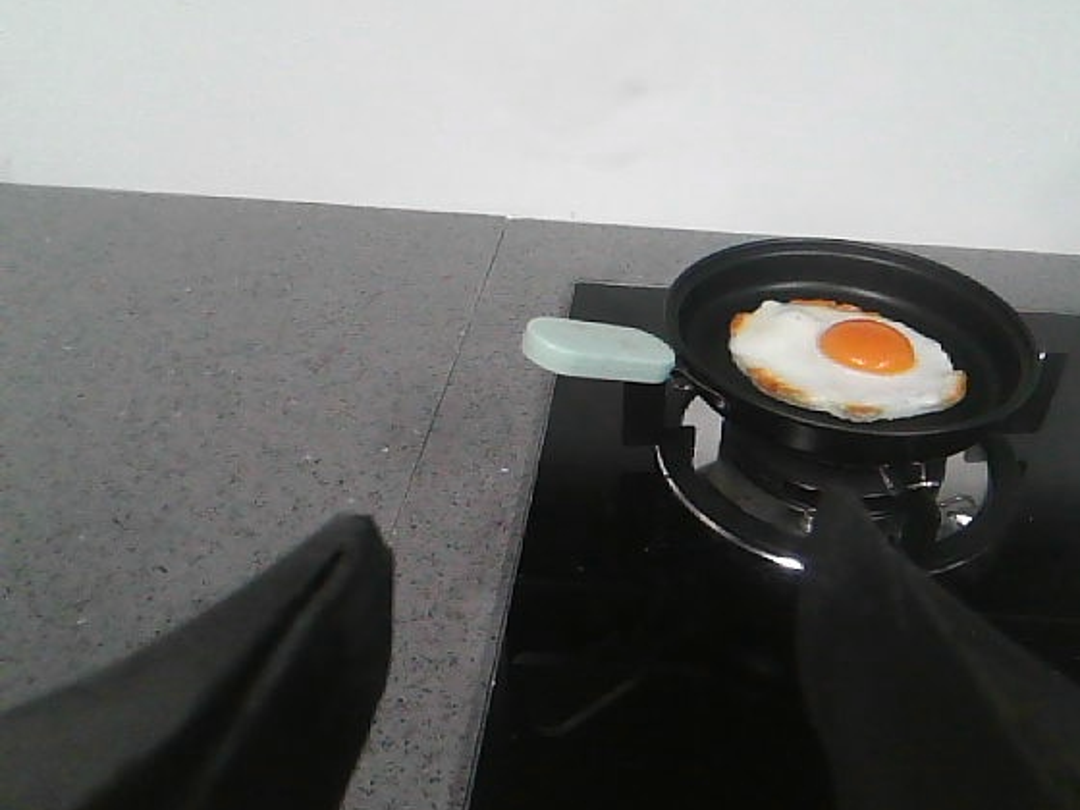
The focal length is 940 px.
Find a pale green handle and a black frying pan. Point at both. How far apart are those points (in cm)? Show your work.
Pale green handle: pixel (564, 346), depth ~ 34.7 cm
Black frying pan: pixel (915, 290), depth ~ 47.9 cm
Gap in the image plane ~ 17.3 cm
Depth gap = 47.9 - 34.7 = 13.2 cm
Total distance = sqrt(gap in the image plane**2 + depth gap**2) = sqrt(17.3**2 + 13.2**2) = 21.8 cm
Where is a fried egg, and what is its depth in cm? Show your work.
Location: (820, 355)
Opposite edges: (731, 328), (963, 395)
Size in pixels = sqrt((963 - 731)**2 + (395 - 328)**2) = 241 px
Physical size ~ 10.7 cm
Depth = focal length * physical size / size in pixels = 940 * 10.7 / 241 = 41.7 cm
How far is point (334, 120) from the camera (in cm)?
68.2
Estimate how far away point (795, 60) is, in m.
0.638
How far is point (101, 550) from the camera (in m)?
0.418
